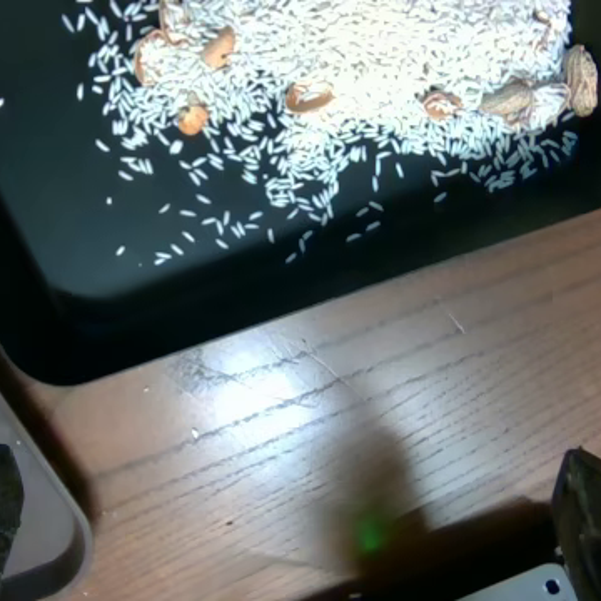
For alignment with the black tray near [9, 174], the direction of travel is left.
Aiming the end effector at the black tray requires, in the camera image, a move up.
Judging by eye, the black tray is 9.3 in from the camera.
